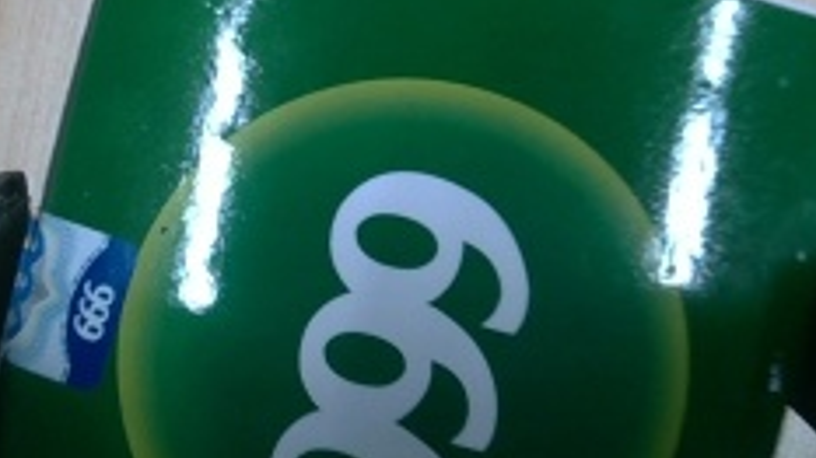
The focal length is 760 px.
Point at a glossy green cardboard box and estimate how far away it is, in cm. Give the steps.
Position in the image: (432, 239)
Edge pixels: (42, 207), (787, 390)
Size in pixels = √((787 − 42)² + (390 − 207)²) = 767 px
Physical size ≈ 7.4 cm
Depth = focal length × physical size ÷ size in pixels = 760 × 7.4 ÷ 767 = 7.3 cm
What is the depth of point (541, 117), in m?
0.07
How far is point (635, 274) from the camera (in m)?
0.07
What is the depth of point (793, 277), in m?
0.07
